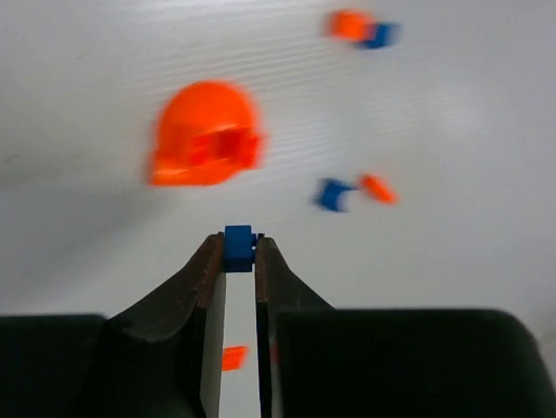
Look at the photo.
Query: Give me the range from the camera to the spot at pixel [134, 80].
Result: Its depth is about 150 millimeters.
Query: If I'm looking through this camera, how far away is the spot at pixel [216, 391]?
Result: That's 115 millimeters.
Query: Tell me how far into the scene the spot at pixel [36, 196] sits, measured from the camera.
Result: It's roughly 151 millimeters from the lens.
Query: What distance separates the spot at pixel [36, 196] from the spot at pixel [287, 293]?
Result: Around 112 millimeters, point to point.
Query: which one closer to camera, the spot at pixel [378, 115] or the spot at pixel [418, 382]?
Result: The spot at pixel [418, 382].
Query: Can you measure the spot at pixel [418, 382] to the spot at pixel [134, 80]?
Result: I'd say 147 millimeters.
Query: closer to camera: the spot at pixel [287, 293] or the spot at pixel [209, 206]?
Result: That would be the spot at pixel [287, 293].
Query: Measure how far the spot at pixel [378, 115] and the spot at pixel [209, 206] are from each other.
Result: I get 102 millimeters.
